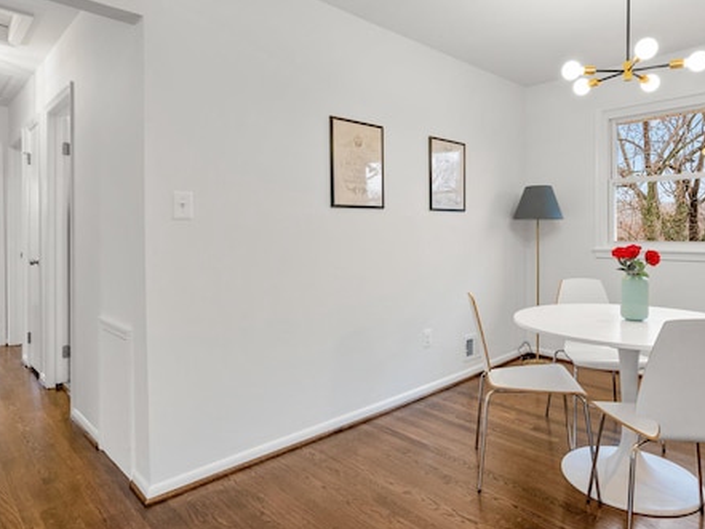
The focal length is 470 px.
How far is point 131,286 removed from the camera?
224 cm

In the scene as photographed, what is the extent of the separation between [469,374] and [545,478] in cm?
152

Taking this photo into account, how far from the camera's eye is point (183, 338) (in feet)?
7.30

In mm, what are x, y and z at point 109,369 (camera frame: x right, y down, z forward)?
(-1201, 519, 2502)

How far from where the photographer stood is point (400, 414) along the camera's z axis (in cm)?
305

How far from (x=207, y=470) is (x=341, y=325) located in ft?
3.28

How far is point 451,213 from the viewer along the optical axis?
3.50m

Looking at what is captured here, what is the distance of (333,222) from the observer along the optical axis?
275 cm

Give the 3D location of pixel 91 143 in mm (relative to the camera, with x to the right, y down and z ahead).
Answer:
(-1389, -661, 2625)

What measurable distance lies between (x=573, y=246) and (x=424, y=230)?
5.27ft

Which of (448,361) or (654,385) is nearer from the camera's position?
(654,385)

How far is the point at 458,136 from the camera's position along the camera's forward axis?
3532mm

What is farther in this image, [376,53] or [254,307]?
[376,53]

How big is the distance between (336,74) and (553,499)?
2438 millimetres

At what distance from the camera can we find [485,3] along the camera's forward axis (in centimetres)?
261

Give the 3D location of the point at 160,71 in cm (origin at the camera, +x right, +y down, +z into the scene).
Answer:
(-83, -85, 209)

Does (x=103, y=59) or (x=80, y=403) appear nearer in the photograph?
(x=103, y=59)

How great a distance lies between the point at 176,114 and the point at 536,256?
3.29m

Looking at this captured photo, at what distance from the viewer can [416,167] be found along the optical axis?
3.22m

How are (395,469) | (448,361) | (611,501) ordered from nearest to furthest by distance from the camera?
1. (611,501)
2. (395,469)
3. (448,361)

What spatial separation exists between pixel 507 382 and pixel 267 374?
121 cm

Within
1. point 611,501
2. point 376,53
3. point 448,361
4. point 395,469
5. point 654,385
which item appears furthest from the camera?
point 448,361

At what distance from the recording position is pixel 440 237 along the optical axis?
3.42m
